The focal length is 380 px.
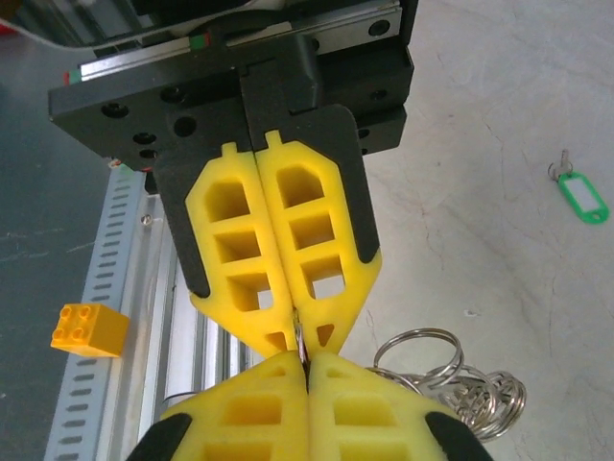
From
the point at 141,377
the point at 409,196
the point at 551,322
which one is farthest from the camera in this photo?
the point at 409,196

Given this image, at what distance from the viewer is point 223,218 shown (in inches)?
4.02

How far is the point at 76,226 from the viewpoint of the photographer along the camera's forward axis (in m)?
0.375

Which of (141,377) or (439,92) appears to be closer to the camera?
(141,377)

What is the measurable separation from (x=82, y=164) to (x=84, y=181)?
0.028 metres

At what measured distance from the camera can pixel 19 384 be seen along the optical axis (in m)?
0.305

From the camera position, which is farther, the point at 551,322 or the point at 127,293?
the point at 127,293

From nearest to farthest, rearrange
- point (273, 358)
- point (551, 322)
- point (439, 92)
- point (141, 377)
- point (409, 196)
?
point (273, 358)
point (551, 322)
point (141, 377)
point (409, 196)
point (439, 92)

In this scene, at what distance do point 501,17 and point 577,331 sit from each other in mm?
351

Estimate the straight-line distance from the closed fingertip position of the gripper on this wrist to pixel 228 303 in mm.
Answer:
27

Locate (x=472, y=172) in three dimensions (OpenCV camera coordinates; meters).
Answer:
(0.148, -0.052, 0.326)

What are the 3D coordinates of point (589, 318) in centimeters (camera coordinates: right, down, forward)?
(19.5, 5.9, 25.4)

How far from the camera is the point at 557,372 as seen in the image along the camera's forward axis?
0.793 feet

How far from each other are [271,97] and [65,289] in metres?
0.333

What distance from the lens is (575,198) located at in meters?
0.295

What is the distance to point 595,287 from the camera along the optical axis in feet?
0.861

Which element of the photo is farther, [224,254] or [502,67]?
[502,67]

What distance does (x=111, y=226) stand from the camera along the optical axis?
36.8 centimetres

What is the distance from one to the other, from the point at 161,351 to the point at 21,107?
0.416 m

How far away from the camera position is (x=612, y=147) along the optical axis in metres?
0.314

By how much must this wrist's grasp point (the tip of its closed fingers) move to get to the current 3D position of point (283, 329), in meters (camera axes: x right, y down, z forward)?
(-0.006, -0.010, 0.005)

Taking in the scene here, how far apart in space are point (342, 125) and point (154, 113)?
0.052m

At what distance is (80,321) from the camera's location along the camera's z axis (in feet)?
0.899

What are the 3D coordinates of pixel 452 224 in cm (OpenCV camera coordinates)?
(12.2, -0.6, 30.6)

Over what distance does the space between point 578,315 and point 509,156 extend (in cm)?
14.3

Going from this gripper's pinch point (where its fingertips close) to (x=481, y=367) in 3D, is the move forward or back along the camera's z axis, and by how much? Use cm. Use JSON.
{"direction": "forward", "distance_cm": 15.9}

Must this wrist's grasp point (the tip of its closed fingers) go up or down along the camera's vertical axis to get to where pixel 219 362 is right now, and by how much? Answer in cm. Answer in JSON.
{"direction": "down", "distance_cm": 6.4}
